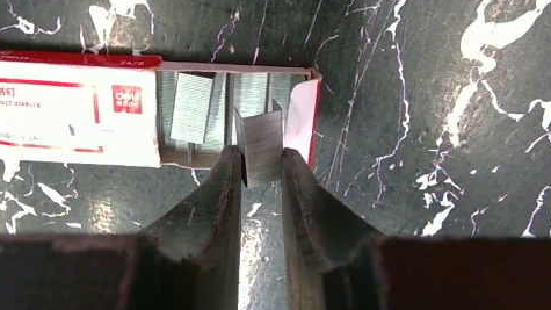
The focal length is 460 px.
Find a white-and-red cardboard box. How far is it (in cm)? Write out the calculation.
Location: (58, 107)
Endpoints: (133, 166), (139, 55)
Apparent size = √((139 - 133)² + (166 - 55)²) = 111 px
Actual size ≈ 4.0 cm
Depth = focal length × actual size / apparent size = 460 × 4.0 / 111 = 16.6 cm
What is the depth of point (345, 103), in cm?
16.5
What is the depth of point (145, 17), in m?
0.154
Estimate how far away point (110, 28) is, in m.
0.156
